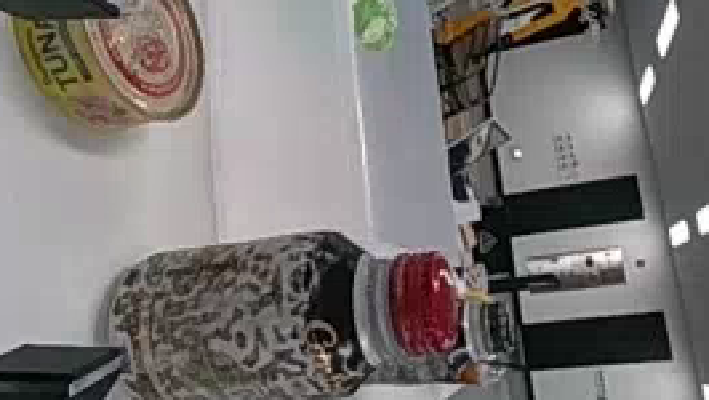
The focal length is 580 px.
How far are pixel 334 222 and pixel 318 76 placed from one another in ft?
0.270

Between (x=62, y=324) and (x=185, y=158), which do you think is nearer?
(x=62, y=324)

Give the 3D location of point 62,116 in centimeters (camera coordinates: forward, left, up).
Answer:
(24.8, 12.3, 3.6)

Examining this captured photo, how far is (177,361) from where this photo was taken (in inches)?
8.86

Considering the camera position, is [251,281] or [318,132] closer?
[251,281]

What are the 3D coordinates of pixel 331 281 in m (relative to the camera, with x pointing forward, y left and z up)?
(0.210, 0.008, -0.029)

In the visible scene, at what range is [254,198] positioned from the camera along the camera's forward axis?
1.039ft

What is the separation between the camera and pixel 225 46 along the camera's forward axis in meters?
0.343

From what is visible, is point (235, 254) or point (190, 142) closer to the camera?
point (235, 254)

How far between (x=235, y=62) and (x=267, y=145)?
0.188 feet

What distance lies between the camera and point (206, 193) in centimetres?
33.0

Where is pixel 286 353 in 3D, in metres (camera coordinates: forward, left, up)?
(0.208, 0.024, -0.054)

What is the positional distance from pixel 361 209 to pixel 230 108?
0.101 meters

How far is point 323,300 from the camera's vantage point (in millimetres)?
207

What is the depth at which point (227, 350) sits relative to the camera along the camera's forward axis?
21.6 centimetres

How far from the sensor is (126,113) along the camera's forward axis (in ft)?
0.799

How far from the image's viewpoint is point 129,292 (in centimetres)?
24.2

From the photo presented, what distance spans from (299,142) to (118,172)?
0.300ft

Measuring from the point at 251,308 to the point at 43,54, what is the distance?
0.128 metres

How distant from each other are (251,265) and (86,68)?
0.327 feet

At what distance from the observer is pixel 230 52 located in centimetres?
34.1
